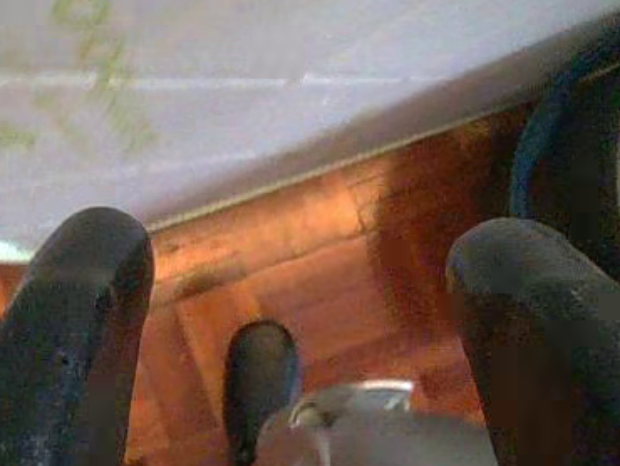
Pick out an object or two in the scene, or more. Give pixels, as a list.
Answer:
- bin (575, 131)

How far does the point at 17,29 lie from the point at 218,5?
0.171 ft

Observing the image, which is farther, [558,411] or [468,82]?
[468,82]

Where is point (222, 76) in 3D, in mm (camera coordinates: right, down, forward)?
(-32, -55, 235)

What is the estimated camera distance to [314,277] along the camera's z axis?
65.6 cm

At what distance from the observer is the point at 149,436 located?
24.68 inches

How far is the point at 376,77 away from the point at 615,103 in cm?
18.0

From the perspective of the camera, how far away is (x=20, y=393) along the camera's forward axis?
0.195 feet

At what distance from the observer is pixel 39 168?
27.0 cm

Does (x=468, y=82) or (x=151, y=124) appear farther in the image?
(x=468, y=82)

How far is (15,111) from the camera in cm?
19.7

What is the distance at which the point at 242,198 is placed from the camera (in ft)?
2.10

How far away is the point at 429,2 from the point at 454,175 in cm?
44.0

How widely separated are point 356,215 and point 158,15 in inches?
19.81

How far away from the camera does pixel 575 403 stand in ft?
0.23

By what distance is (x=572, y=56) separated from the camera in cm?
49.1

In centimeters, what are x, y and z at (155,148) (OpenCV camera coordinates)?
(-7.2, -3.9, 30.5)

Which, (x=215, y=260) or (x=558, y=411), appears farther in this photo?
(x=215, y=260)
